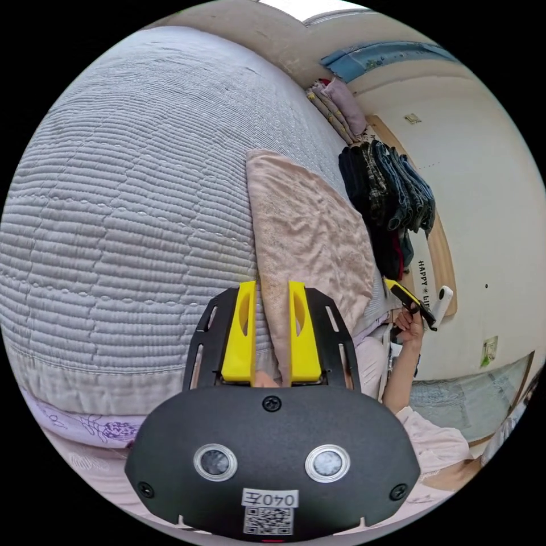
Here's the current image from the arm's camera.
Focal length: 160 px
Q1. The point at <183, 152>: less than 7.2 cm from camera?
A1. No

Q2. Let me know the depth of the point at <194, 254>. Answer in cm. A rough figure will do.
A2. Looks like 16 cm.

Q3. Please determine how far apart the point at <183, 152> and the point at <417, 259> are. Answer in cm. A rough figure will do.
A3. I get 158 cm.

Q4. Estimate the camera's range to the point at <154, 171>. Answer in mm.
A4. Looks like 127 mm.

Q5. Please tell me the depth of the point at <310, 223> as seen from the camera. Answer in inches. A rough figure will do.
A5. Somewhere near 11 in.

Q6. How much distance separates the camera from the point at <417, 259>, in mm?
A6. About 1039 mm from the camera.

